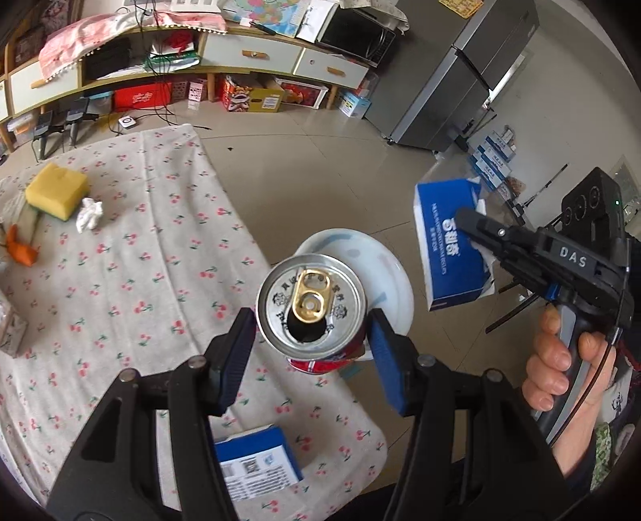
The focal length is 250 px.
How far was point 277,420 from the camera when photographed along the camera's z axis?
17.8cm

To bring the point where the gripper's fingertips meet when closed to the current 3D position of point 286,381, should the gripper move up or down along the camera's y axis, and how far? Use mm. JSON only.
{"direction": "down", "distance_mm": 85}

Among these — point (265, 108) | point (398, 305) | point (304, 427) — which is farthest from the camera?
point (265, 108)

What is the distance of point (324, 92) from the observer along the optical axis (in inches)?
48.51

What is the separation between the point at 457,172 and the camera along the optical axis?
184.3 cm

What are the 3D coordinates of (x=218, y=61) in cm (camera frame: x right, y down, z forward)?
(-39.3, -81.6, 76.3)

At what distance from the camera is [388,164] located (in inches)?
48.98

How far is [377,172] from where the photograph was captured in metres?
1.134

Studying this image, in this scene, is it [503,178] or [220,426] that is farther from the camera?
[503,178]

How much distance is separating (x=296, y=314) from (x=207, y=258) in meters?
0.180

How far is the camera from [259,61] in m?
0.864

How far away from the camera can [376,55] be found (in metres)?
1.025

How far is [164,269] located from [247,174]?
0.641 meters

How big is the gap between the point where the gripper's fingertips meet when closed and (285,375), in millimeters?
114

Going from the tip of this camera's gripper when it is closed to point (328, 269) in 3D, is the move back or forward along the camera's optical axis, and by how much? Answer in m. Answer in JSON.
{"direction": "back", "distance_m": 0.025}

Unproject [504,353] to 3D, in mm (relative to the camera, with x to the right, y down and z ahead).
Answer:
(927, 483, 820)

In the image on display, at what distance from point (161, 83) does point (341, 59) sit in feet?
2.996

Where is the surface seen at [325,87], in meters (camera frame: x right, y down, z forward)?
(0.092, -0.959, 1.203)

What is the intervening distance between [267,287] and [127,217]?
0.228 meters

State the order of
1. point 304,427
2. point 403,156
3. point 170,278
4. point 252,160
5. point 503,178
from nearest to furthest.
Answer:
point 304,427, point 170,278, point 252,160, point 403,156, point 503,178

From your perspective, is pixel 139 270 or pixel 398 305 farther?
pixel 398 305

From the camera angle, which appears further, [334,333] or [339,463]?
[339,463]

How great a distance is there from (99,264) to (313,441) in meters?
0.271

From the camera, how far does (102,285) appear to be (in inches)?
6.90

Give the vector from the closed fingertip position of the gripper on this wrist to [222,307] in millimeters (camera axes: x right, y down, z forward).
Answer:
(-83, 18, 89)

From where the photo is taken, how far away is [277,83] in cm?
105.1

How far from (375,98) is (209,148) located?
3.863ft
